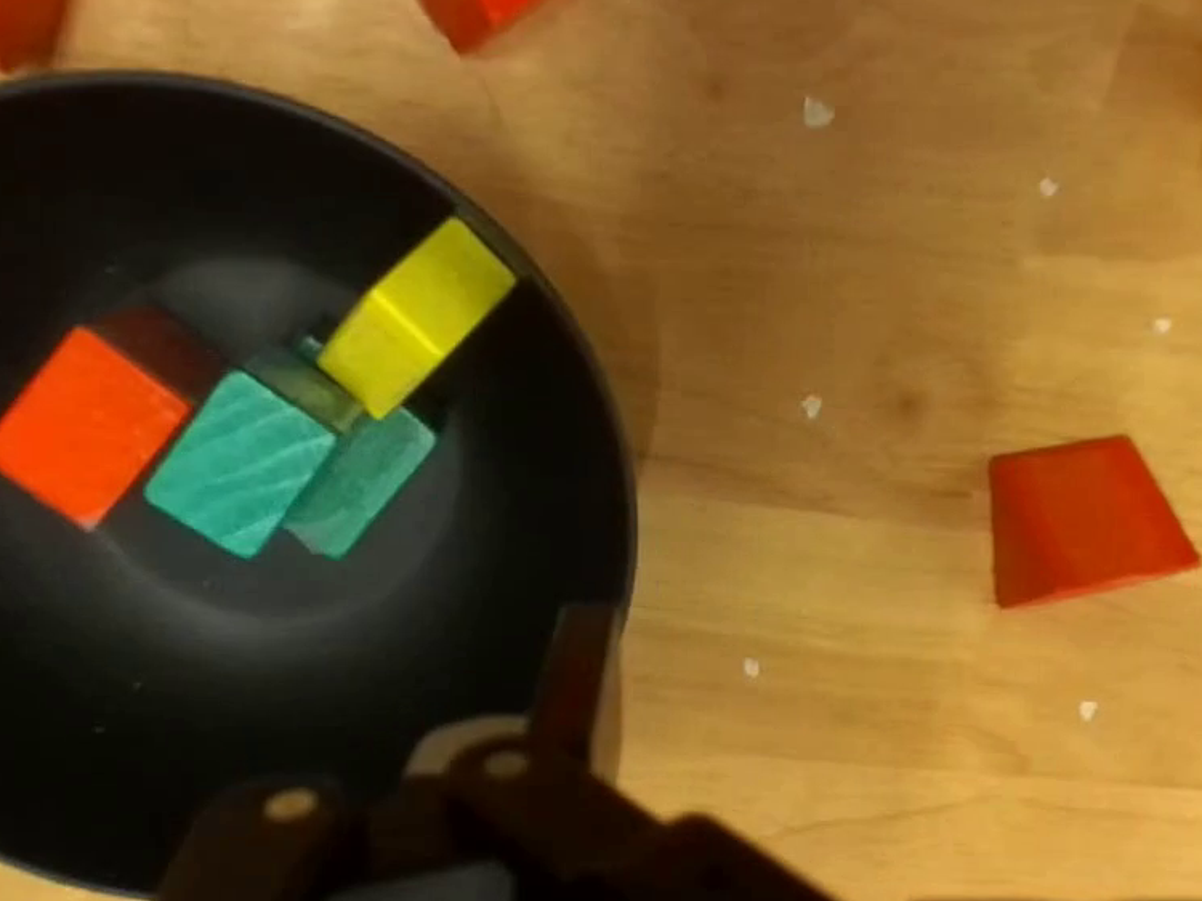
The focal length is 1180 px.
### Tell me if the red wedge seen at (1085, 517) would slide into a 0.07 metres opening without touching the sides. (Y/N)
Y

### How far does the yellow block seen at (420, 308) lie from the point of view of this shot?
23 centimetres

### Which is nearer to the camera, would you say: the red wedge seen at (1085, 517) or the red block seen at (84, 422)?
the red block

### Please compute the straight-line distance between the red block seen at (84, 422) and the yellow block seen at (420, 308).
8 centimetres

